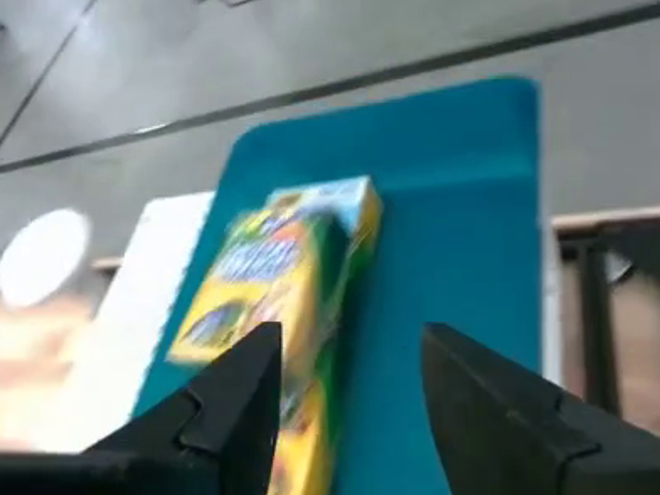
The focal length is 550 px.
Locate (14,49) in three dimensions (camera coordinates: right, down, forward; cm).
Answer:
(-235.3, -147.4, 391.5)

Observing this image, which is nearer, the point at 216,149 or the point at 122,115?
the point at 216,149

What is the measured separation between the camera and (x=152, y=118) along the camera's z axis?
8.396 feet

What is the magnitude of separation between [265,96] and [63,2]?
267.0cm

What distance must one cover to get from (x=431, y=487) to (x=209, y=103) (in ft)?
7.80

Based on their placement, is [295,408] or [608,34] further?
[608,34]

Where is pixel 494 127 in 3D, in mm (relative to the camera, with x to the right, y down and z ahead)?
(91, -67, 311)

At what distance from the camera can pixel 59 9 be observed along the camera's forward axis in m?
3.93

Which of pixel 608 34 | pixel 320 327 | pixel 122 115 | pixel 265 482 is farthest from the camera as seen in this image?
pixel 122 115

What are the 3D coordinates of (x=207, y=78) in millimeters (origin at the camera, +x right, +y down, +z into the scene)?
(-585, -807, 2575)

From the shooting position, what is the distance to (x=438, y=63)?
1962 mm

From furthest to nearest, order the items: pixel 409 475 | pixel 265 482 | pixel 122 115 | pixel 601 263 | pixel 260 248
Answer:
pixel 122 115, pixel 601 263, pixel 260 248, pixel 409 475, pixel 265 482

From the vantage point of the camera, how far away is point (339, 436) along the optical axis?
0.906 ft

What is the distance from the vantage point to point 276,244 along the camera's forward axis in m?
0.30

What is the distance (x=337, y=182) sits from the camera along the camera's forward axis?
1.151 feet

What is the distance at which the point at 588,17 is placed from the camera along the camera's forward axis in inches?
71.12

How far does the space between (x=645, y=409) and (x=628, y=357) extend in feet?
0.12

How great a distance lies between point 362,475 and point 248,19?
281.5 centimetres

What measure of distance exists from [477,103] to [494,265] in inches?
3.50

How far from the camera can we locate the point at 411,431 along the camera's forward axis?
0.26m

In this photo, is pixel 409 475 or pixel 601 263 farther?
pixel 601 263

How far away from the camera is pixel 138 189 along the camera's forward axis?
2.30m

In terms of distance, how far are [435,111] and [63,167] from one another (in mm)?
2779
